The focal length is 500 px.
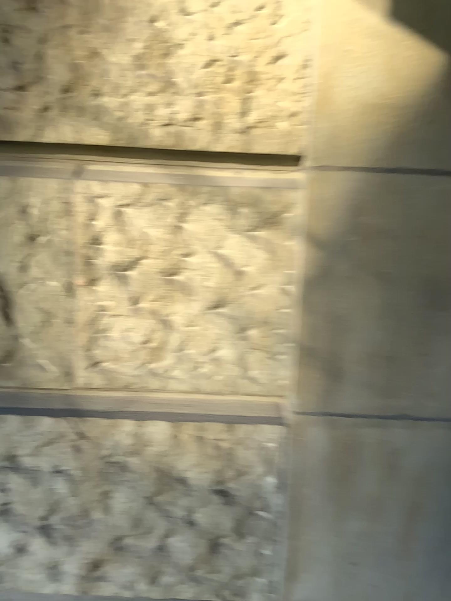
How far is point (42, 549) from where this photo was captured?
1153 mm

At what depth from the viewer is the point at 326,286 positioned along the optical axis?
1.01m

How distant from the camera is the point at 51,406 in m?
1.12

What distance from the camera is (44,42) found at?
38.1 inches

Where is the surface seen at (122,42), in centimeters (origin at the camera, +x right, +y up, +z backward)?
(-20, 49, -97)

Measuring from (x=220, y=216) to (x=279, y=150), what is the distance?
0.57 feet

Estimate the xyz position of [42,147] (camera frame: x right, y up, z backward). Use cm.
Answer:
(-39, 31, -106)

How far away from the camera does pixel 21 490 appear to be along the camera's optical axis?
1.13 meters

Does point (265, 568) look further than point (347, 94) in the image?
Yes

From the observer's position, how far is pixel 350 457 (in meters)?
1.07

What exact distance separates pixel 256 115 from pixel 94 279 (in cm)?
47

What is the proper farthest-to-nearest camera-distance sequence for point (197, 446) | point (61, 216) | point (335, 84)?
1. point (197, 446)
2. point (61, 216)
3. point (335, 84)

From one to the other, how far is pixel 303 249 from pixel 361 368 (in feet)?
0.91

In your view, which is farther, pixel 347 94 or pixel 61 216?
pixel 61 216

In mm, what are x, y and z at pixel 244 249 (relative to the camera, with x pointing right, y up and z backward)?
(41, 94, -1036)

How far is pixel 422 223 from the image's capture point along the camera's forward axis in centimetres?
99

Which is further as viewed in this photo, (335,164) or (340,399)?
(340,399)

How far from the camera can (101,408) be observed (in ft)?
3.68

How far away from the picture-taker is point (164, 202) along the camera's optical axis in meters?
1.02

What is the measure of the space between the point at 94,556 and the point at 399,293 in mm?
907

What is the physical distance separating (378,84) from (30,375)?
0.93 meters

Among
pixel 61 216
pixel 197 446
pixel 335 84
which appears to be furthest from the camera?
pixel 197 446

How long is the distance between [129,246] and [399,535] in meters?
0.86
